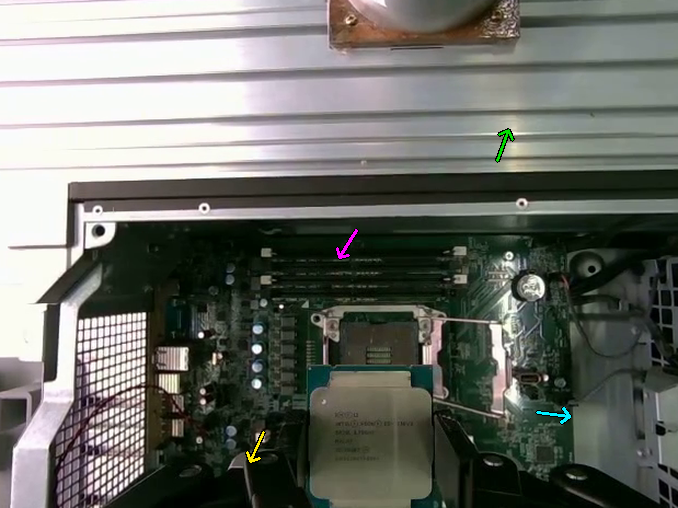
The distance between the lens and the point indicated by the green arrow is 0.360 metres.
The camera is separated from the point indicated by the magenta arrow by 0.336 metres.
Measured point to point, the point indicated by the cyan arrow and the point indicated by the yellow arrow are 0.294 metres apart.
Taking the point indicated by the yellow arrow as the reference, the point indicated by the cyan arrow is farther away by 0.211 metres.
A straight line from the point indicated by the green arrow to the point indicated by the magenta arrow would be 0.178 metres long.
